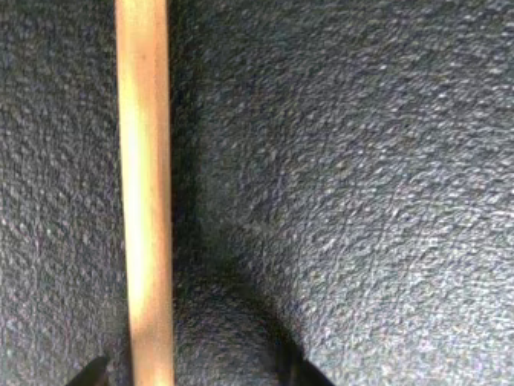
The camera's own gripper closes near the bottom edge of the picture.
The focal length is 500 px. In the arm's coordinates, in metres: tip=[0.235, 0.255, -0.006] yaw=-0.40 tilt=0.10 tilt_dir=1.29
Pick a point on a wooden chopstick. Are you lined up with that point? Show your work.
Wooden chopstick: at (144, 158)
Where the gripper would land: (196, 375)
Error right in the image: about -0.008 m
Error up in the image: about 0.044 m
Image right, in the arm's axes = (cos(yaw), sin(yaw)) = (cos(-0.40), sin(-0.40)) = (0.921, -0.389)
Image up, in the arm's axes = (-sin(yaw), cos(yaw)) = (0.389, 0.921)
Move = error right * image right + error up * image up = -0.008 * (0.921, -0.389) + 0.044 * (0.389, 0.921) = (0.010, 0.044) m
Target = tip + move = (0.235, 0.255) + (0.010, 0.044) = (0.245, 0.299) m
Length of the move = sqrt(0.010^2 + 0.044^2) = 0.045 m
Lined up (within 0.02 m)? 0.045 >= 0.02, so no
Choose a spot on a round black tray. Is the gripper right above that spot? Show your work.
Round black tray: at (403, 158)
Where the gripper would land: (196, 375)
Error right in the image: about 0.035 m
Error up in the image: about 0.043 m
Image right, in the arm's axes = (cos(yaw), sin(yaw)) = (cos(-0.40), sin(-0.40)) = (0.921, -0.389)
Image up, in the arm's axes = (-sin(yaw), cos(yaw)) = (0.389, 0.921)
Move = error right * image right + error up * image up = 0.035 * (0.921, -0.389) + 0.043 * (0.389, 0.921) = (0.049, 0.026) m
Target = tip + move = (0.235, 0.255) + (0.049, 0.026) = (0.284, 0.281) m
Length of the move = sqrt(0.049^2 + 0.026^2) = 0.055 m
Lined up (within 0.02 m)? 0.055 >= 0.02, so no
